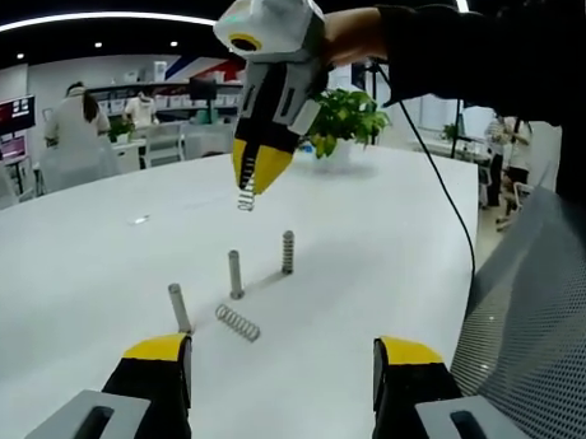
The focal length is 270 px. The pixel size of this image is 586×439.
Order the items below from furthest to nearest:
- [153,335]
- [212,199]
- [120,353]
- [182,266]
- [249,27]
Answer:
[212,199]
[182,266]
[153,335]
[120,353]
[249,27]

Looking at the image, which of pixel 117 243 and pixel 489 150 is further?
pixel 489 150

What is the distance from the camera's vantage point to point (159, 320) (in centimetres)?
25.4

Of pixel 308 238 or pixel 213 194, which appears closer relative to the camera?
pixel 308 238

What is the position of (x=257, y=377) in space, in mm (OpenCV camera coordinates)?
(-29, 134, 200)

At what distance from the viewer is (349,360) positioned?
218mm

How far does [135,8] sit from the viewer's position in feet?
7.54

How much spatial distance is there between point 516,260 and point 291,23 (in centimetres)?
34.8

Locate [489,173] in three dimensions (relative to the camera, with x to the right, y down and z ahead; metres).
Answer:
(2.786, -0.634, 3.039)

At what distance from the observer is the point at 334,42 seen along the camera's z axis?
0.21 m

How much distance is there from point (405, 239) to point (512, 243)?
0.21 m

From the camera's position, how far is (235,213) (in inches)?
22.26

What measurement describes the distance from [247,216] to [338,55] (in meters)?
0.39

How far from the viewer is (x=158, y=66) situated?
421.0 cm

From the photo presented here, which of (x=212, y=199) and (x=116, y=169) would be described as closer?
(x=212, y=199)

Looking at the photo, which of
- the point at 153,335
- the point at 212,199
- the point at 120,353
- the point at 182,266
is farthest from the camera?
the point at 212,199

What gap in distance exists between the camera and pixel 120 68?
3.99 m

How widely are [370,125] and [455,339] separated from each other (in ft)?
2.61

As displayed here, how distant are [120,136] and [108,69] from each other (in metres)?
2.63

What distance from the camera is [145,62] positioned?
4.36 metres

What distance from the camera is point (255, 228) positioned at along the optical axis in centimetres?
49.5

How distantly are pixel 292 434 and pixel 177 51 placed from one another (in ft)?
21.43

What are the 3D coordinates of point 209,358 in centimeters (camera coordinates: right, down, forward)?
(-7.5, 12.7, 21.5)
